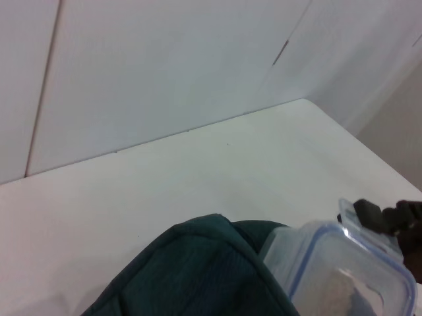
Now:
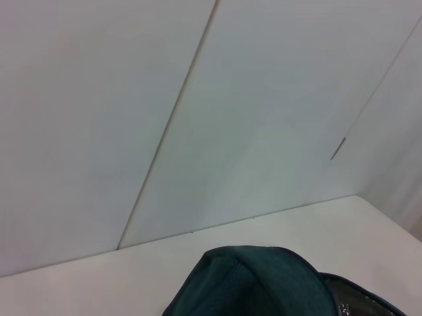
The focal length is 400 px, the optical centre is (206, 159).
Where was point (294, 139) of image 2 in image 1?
[225, 47]
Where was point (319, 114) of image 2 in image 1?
[253, 17]
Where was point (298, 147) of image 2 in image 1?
[232, 54]
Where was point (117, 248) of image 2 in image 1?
[25, 175]
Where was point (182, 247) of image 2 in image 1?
[103, 169]
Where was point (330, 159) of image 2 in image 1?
[272, 65]
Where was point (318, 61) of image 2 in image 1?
out of view
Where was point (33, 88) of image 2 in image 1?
out of view
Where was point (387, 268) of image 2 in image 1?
[324, 174]
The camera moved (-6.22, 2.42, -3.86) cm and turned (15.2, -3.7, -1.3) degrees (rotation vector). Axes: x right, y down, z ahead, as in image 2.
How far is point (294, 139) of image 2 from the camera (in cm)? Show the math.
In image 1: (225, 47)
Lens distortion: small
With the camera's turn undone = (225, 47) rotated by (-15.2, 3.7, 1.3) degrees = (251, 156)
Parallax in x = 251 - 294 = -43 px
Pixels from centre = 251 - 206 = 45 px
Depth = (focal length * move right - pixels from centre * move ahead) / parallax = (400 * (-6.22) - 45 * (-3.86)) / (-43) = (-2488 - (-173.7)) / (-43) = -2314.3 / (-43) = 53.8 cm
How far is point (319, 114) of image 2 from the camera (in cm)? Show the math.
In image 1: (253, 17)
Lens distortion: small
With the camera's turn undone = (253, 17) rotated by (-15.2, 3.7, 1.3) degrees = (278, 129)
Parallax in x = 278 - 319 = -41 px
Pixels from centre = 278 - 206 = 72 px
Depth = (focal length * move right - pixels from centre * move ahead) / parallax = (400 * (-6.22) - 72 * (-3.86)) / (-41) = (-2488 - (-277.92)) / (-41) = -2210.08 / (-41) = 53.9 cm
